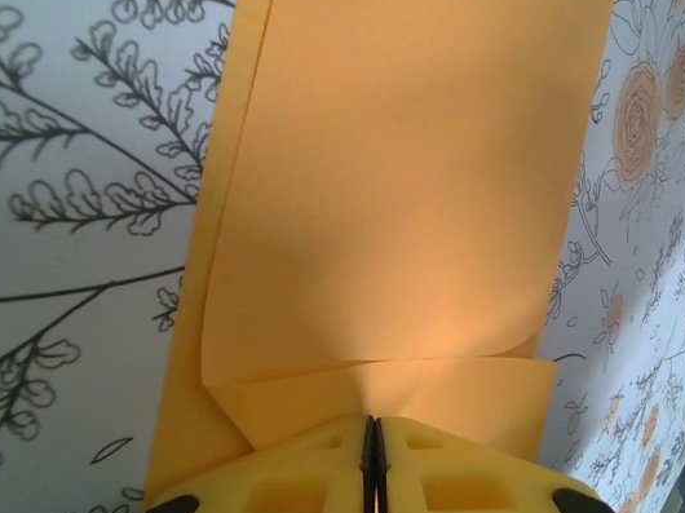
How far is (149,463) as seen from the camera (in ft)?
0.224

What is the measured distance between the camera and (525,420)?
0.140 meters

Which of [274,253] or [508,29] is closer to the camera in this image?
[274,253]

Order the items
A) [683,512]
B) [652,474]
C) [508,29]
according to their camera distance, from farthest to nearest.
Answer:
[652,474], [683,512], [508,29]

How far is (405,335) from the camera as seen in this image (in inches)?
3.92

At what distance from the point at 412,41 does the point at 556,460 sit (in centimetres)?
14.6

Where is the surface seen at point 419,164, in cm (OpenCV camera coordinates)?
(1.4, -1.7, 9.3)

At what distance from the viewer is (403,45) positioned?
8.5cm

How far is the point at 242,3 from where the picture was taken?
6.5 centimetres

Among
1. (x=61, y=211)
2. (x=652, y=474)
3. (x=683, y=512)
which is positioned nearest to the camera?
(x=61, y=211)

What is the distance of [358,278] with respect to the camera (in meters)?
0.088

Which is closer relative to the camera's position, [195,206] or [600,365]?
[195,206]

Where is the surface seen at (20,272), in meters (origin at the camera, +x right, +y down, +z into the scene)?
(-0.034, 0.002, 0.054)

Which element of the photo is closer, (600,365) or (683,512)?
(683,512)

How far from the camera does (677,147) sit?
192mm

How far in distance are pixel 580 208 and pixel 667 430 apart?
0.203m

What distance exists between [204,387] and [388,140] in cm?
5.0

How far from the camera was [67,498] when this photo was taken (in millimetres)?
62

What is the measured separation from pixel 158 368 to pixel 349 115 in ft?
0.154

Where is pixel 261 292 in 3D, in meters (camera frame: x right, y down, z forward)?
(-0.012, 0.005, 0.076)

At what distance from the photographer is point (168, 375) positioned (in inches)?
2.67

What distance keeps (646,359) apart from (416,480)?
0.644 feet

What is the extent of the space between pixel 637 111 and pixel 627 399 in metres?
0.122
